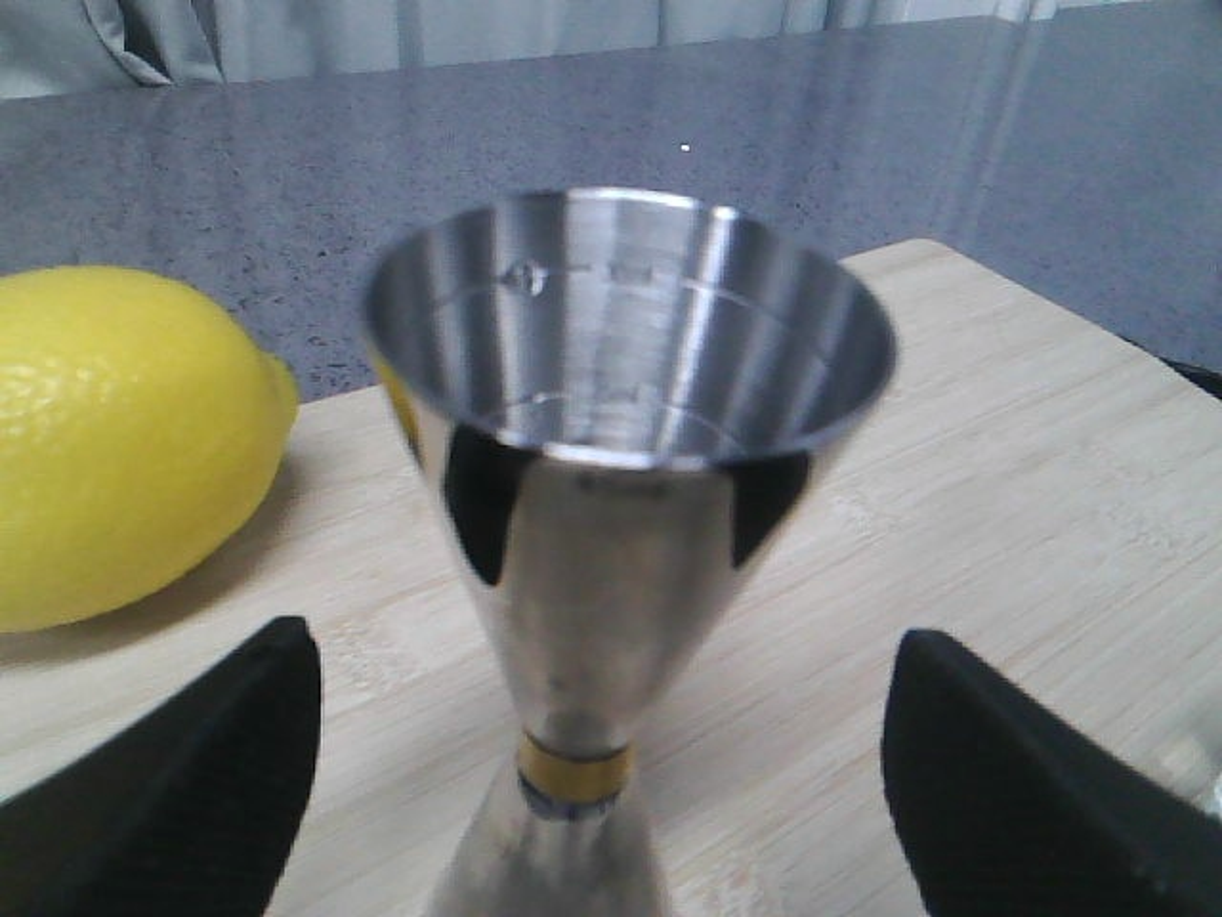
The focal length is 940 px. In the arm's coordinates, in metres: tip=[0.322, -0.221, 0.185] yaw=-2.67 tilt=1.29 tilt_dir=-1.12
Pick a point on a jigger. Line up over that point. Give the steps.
Jigger: at (625, 373)
Spot straight below the gripper: (589, 808)
Offset right in the picture ≈ -0.002 m
Offset up in the picture ≈ 0.017 m
Picture right, in the arm's axes = (cos(yaw), sin(yaw)) = (cos(-2.67), sin(-2.67)) = (-0.891, -0.454)
Picture up, in the arm's axes = (-sin(yaw), cos(yaw)) = (0.454, -0.891)
Move = offset right × picture right + offset up × picture up = -0.002 × (-0.891, -0.454) + 0.017 × (0.454, -0.891) = (0.010, -0.014) m
New position = tip + move = (0.322, -0.221) + (0.010, -0.014) = (0.332, -0.235) m
Distance to move = √(0.010² + (-0.014)²) = 0.017 m
Lined up before the move (within 0.02 m)? 0.017 < 0.02, so yes
